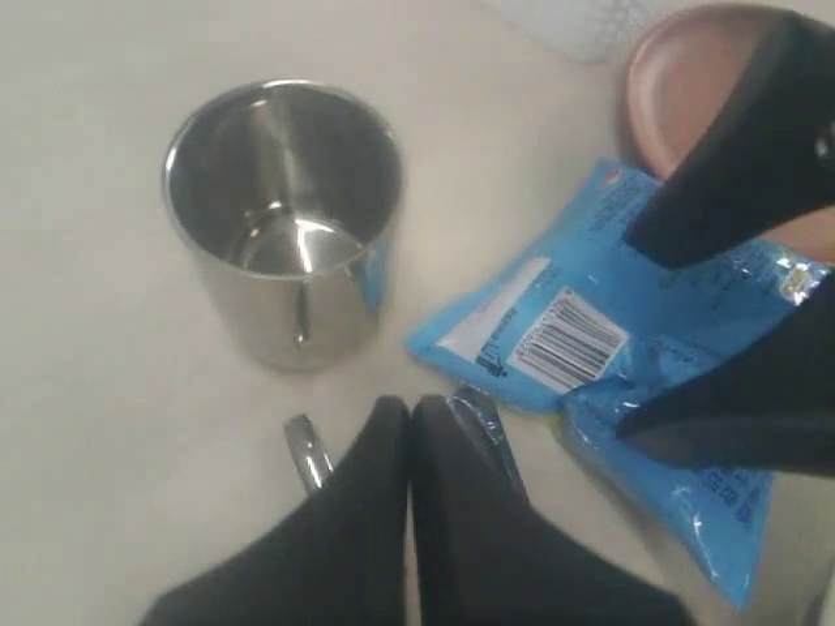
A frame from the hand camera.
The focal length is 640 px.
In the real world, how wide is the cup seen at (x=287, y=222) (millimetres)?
62
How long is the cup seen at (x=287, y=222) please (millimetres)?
94
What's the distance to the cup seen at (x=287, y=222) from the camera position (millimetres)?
237
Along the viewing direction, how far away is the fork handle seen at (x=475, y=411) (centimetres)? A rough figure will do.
23
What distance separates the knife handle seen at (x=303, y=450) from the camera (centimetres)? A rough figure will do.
22
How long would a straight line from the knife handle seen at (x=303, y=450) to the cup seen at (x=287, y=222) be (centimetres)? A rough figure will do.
8
